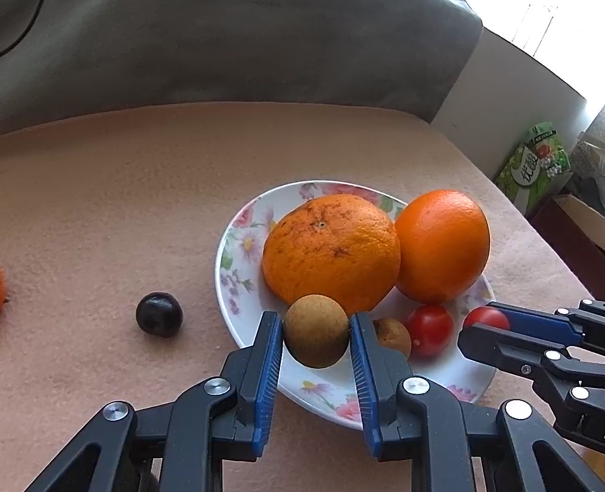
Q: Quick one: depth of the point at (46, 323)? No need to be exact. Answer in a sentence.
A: The point at (46, 323) has a depth from the camera of 15 cm.
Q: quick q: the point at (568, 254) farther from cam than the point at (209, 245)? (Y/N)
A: Y.
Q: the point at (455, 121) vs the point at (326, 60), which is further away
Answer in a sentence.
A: Of the two, the point at (455, 121) and the point at (326, 60), the farther is the point at (455, 121).
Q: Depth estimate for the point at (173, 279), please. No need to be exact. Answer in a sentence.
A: The camera sees the point at (173, 279) at a depth of 19 cm.
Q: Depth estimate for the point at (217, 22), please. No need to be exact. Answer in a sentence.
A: The point at (217, 22) appears at a camera distance of 24 cm.
